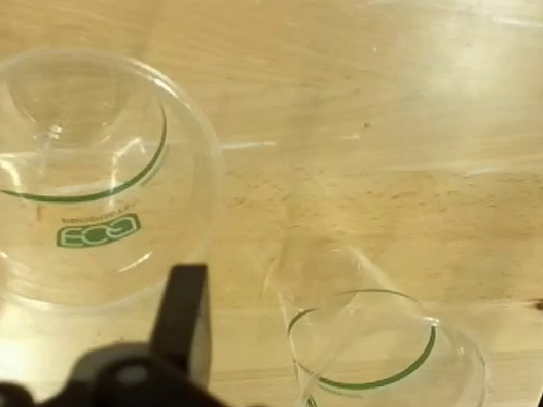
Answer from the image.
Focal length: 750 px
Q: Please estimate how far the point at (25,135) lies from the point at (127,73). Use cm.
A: about 5.4 cm
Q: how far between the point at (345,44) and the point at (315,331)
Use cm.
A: about 16.9 cm
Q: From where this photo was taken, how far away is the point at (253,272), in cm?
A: about 41.2 cm
